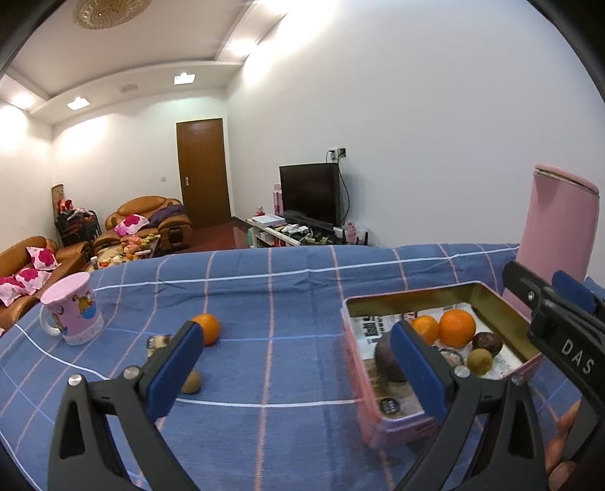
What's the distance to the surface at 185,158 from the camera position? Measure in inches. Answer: The surface at 185,158 has a depth from the camera of 143.2 in.
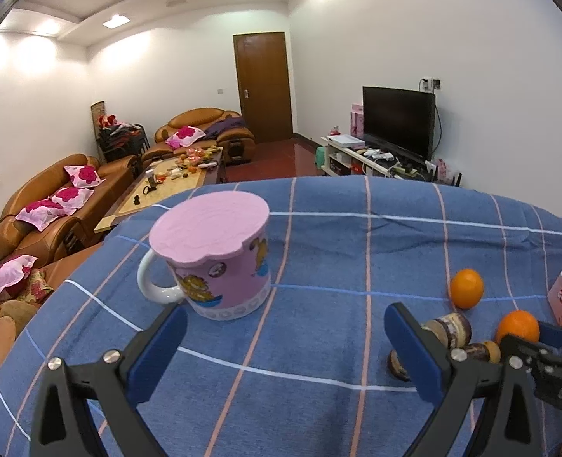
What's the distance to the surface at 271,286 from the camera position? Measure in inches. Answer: The surface at 271,286 has a depth from the camera of 9.1 in.
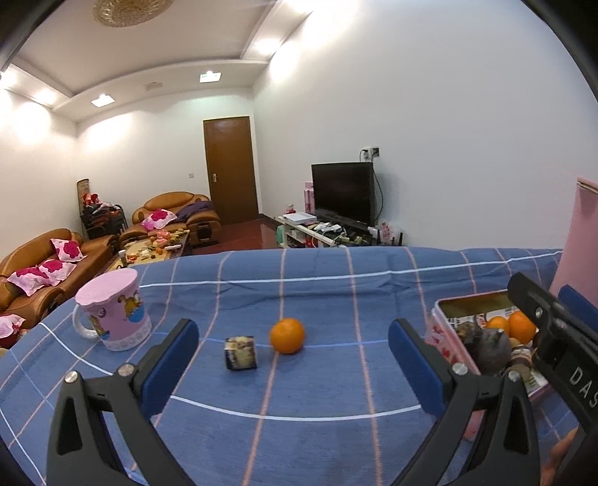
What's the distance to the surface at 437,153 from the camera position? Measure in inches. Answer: The surface at 437,153 has a depth from the camera of 40.0 in.
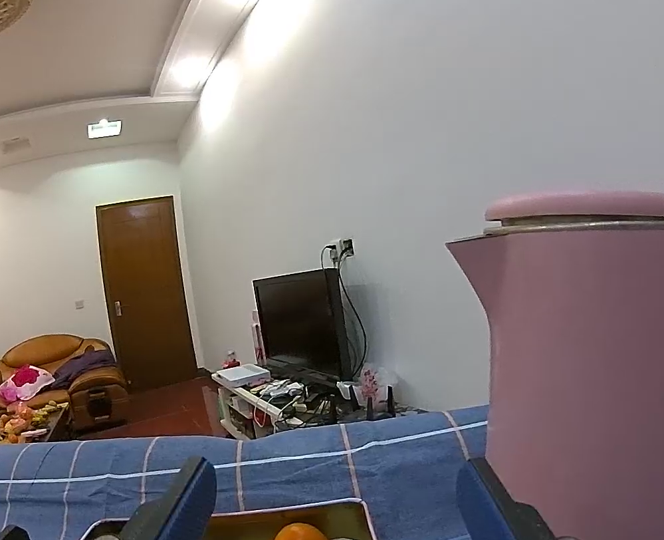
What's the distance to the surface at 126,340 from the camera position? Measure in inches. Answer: The surface at 126,340 has a depth from the camera of 157.7 in.
